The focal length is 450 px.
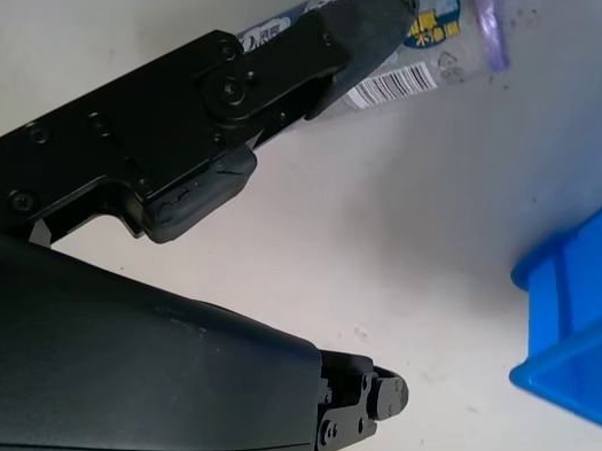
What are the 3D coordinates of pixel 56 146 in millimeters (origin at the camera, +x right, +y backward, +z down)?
(-40, -73, -13)

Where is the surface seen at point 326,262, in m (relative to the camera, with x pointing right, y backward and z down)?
(0.016, -0.296, 0.024)

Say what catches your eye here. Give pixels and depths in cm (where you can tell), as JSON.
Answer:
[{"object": "tray", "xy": [591, 331]}, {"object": "tube", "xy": [436, 29], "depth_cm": 14.7}]

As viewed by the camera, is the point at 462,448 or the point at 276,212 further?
the point at 462,448

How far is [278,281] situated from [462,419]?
7.31 inches

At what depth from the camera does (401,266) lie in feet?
0.93

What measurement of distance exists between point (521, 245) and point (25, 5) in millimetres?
307

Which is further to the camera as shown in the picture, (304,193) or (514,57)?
(304,193)

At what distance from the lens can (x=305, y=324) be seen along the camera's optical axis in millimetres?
338

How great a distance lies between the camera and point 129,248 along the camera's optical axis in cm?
33.5

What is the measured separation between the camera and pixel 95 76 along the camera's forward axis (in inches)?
10.39

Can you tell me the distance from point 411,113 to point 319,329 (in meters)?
0.18

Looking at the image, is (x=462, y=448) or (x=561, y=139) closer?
(x=561, y=139)

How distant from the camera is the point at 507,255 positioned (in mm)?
257

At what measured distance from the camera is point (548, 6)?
0.605 feet

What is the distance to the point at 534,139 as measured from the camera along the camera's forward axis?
8.55 inches

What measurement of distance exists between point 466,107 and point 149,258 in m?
0.24

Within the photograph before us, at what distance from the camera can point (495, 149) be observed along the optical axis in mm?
224
